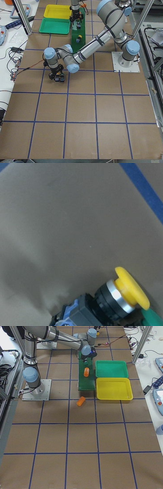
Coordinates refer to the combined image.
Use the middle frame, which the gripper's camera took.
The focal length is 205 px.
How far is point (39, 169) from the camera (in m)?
0.163
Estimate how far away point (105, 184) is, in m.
0.165
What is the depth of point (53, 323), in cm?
17.1
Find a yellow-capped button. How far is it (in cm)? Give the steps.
Position in the image: (130, 293)
Opposite edges: (115, 269), (143, 308)
Size in the image = √((143 - 115)² + (308 - 269)²) = 48 px
Physical size ≈ 3.7 cm
Distance from the camera = focal length · physical size / size in the image = 205 · 3.7 / 48 = 15.8 cm
